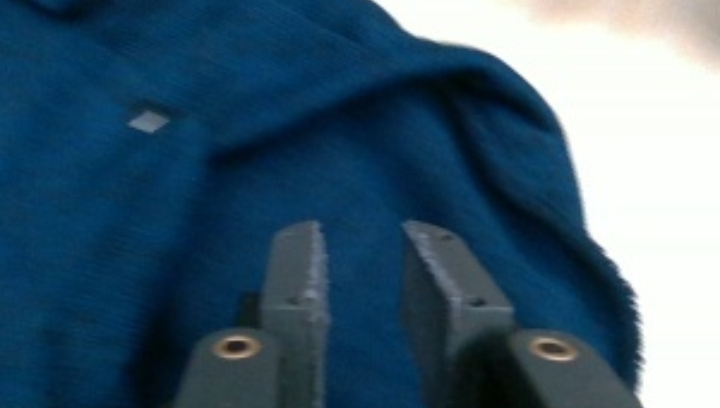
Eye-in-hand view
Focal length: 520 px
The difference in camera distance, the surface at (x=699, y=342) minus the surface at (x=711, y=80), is -6 cm.
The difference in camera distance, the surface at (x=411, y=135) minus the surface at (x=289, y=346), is 11 cm.
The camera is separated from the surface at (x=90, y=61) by 19 cm.
